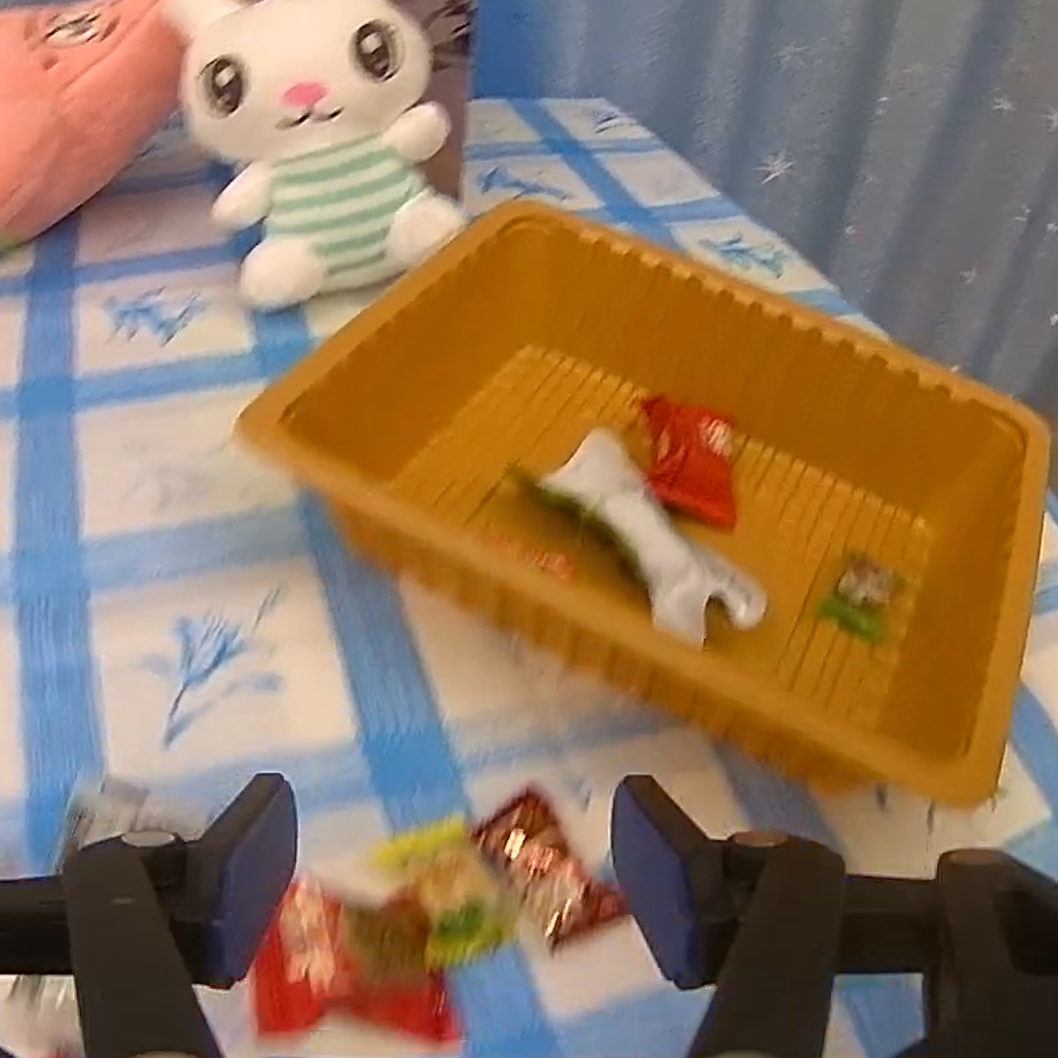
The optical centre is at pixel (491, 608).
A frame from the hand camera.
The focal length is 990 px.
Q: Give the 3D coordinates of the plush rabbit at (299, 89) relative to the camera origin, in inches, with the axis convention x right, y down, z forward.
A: (-2.9, -8.6, 16.7)
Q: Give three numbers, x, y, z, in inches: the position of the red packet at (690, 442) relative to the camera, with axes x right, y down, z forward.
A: (3.8, -1.8, 15.6)
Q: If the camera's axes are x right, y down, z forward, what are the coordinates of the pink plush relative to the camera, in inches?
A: (-8.9, -9.3, 17.8)
